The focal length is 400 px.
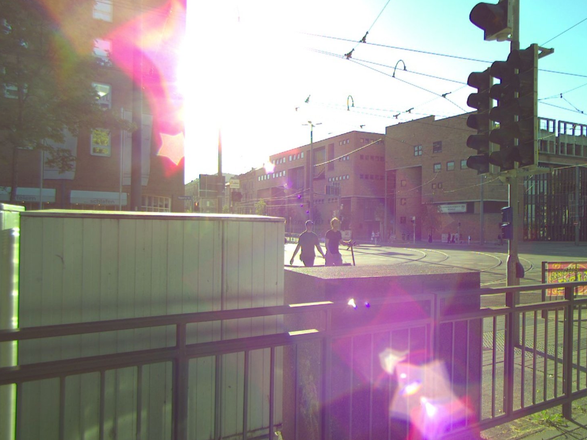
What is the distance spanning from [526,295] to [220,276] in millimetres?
8706

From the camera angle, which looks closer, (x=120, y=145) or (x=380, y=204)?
(x=120, y=145)

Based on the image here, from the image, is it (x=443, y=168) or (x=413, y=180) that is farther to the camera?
(x=413, y=180)

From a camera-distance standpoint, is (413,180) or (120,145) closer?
(120,145)

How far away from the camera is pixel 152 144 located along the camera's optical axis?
89.7 ft

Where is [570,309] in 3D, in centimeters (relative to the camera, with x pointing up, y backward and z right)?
(-168, -744, 539)

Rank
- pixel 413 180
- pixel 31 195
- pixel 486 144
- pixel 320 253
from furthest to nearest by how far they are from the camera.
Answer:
pixel 413 180
pixel 31 195
pixel 320 253
pixel 486 144

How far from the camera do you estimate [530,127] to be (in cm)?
436

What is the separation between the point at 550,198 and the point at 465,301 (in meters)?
66.7

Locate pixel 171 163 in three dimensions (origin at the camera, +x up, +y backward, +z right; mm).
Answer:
(3726, -27877, -8293)

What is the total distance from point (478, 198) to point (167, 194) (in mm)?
42692

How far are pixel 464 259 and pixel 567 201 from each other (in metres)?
49.6

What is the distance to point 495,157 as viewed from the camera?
485 centimetres

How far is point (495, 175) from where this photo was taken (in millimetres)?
5173

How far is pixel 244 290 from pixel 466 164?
542 centimetres

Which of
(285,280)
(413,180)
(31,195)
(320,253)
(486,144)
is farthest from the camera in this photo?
(413,180)

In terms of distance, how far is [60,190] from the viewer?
24.9 m

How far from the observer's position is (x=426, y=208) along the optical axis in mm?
61263

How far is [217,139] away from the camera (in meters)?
33.0

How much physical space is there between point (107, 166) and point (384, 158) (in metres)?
59.2

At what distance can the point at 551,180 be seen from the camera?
206 feet

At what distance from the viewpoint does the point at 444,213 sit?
216 feet

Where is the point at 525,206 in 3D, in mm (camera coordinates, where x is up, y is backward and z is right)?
(2080, -62998, 37862)
